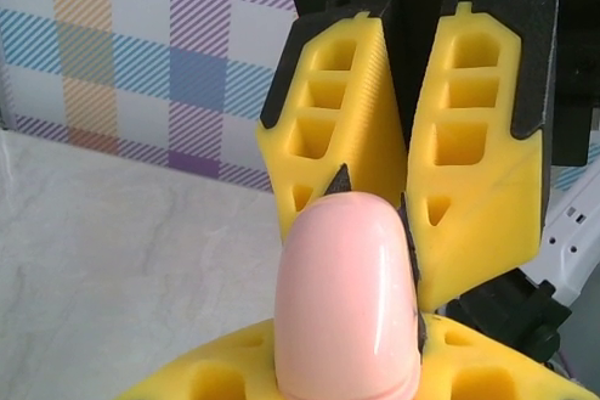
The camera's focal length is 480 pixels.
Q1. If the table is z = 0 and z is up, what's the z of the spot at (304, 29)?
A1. Its height is 376 mm.

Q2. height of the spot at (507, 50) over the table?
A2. Its height is 388 mm.

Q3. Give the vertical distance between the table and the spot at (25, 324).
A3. Its height is 0 mm.

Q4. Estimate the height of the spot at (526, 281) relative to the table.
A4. It's 148 mm up.

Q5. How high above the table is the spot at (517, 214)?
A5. It's 363 mm up.

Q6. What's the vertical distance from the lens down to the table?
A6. The camera is at 410 mm.

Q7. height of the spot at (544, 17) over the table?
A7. Its height is 395 mm.

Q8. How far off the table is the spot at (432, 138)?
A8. It's 371 mm up.

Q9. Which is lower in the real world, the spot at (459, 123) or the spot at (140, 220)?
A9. The spot at (140, 220) is lower.

